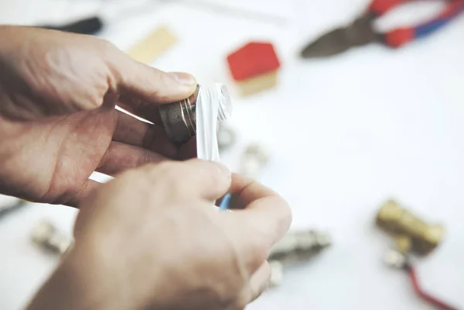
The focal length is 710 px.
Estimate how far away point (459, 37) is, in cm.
68.7
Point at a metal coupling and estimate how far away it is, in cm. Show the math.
Position in the image: (187, 111)
Edge pixels: (165, 129), (227, 91)
Span in the image = √((227 - 165)² + (129 - 91)²) = 73 px
Real span ≈ 5.2 cm
Depth = focal length × real span / span in the image = 710 × 5.2 / 73 = 50.6 cm
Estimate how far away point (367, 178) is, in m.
0.621
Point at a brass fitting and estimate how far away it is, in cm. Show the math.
Position in the image: (409, 229)
Edge pixels: (379, 211), (437, 246)
Span in the image = √((437 - 379)² + (246 - 211)²) = 68 px
Real span ≈ 5.5 cm
Depth = focal length × real span / span in the image = 710 × 5.5 / 68 = 57.4 cm
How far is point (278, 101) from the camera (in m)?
0.667
